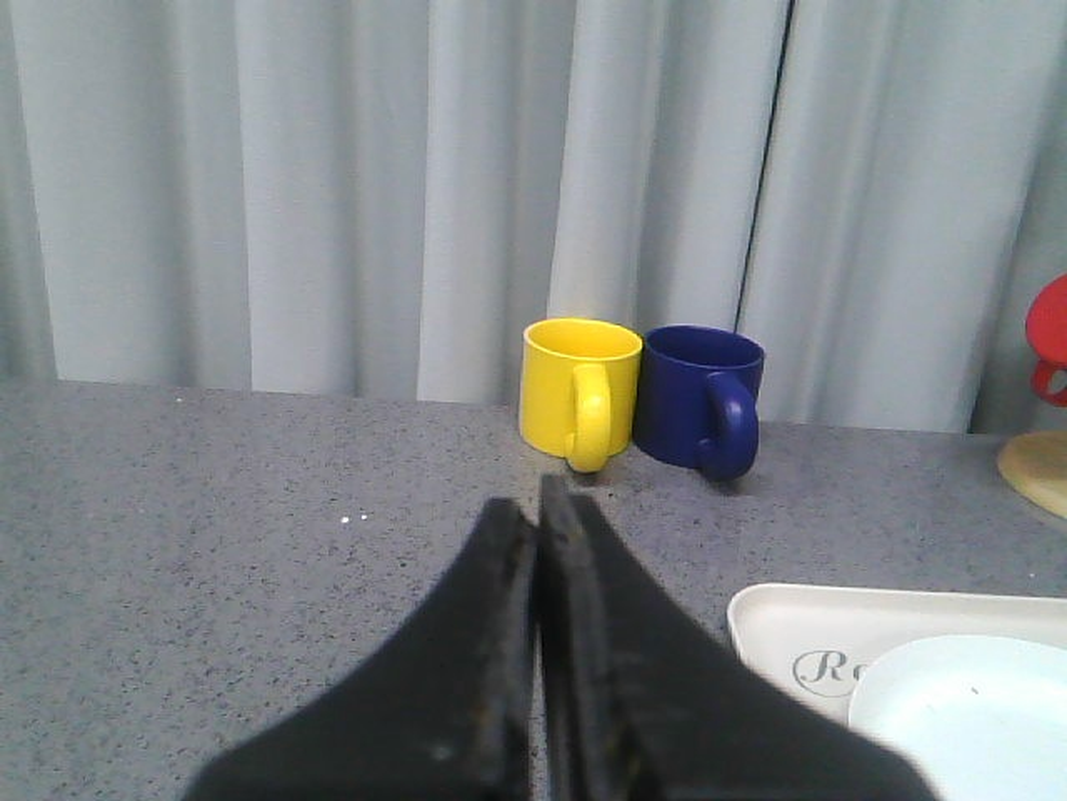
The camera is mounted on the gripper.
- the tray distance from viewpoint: 42.9 centimetres
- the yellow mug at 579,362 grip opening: 8.5 centimetres
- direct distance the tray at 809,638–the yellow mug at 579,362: 23.1 centimetres
